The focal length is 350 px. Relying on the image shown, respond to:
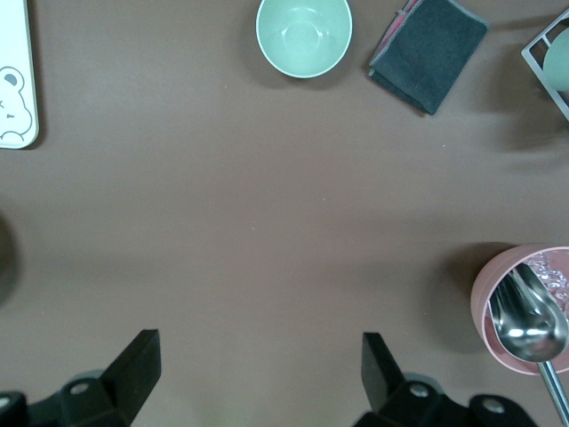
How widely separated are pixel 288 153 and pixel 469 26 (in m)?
0.30

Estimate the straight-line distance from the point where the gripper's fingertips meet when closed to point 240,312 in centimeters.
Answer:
42.0

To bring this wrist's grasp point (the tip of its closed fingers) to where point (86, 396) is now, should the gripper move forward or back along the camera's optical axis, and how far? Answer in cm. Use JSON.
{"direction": "back", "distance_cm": 6.2}

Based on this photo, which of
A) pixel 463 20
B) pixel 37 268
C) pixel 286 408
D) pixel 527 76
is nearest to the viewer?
pixel 463 20

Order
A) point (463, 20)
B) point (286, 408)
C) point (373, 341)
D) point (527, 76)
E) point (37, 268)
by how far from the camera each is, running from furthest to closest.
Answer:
point (286, 408), point (37, 268), point (527, 76), point (463, 20), point (373, 341)

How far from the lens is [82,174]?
0.51 metres

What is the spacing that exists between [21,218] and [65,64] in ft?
0.79

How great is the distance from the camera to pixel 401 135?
1.672 feet

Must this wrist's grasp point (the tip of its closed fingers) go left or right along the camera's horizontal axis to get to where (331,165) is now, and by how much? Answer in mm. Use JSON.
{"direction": "right", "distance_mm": 77}

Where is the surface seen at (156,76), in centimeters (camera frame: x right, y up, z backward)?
(-18.4, 19.7, -48.4)

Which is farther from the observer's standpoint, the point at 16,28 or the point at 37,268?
the point at 37,268

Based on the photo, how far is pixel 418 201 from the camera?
0.53m

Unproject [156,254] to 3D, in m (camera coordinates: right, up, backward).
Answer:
(-0.206, -0.063, -0.542)

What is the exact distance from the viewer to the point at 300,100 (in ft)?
1.63

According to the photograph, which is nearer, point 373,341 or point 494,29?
point 373,341

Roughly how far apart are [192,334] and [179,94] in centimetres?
38.0

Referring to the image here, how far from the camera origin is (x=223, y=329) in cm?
57.3

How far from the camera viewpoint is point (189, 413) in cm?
60.8

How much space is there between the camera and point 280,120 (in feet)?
1.64

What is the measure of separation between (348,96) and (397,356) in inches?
17.24

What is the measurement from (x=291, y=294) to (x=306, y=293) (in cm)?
2.5

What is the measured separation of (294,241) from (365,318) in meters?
0.18

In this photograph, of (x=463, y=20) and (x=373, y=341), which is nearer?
(x=373, y=341)

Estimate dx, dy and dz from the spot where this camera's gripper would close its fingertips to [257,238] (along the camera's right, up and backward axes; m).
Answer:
(-0.035, 0.022, -0.376)

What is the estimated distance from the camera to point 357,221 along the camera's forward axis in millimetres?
536

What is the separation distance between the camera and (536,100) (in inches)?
19.79

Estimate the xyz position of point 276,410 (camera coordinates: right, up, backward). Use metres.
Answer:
(-0.017, -0.349, -0.610)
